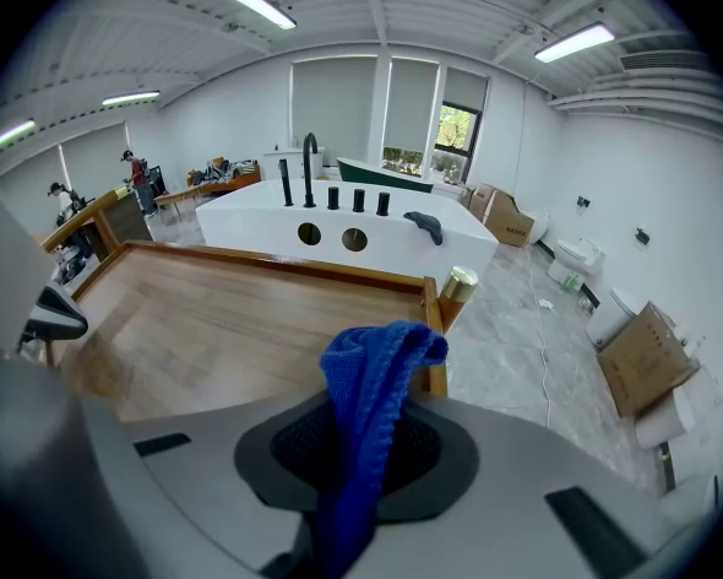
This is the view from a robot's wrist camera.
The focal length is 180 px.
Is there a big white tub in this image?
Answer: Yes
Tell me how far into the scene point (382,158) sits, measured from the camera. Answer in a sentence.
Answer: From the viewpoint of this photo, point (382,158) is 3.17 m away.
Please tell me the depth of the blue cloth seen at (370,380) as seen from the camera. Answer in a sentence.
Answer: The depth of the blue cloth seen at (370,380) is 0.07 m.
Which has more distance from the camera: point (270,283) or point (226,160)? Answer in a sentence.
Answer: Of point (226,160) and point (270,283), the one with the larger depth is point (226,160).
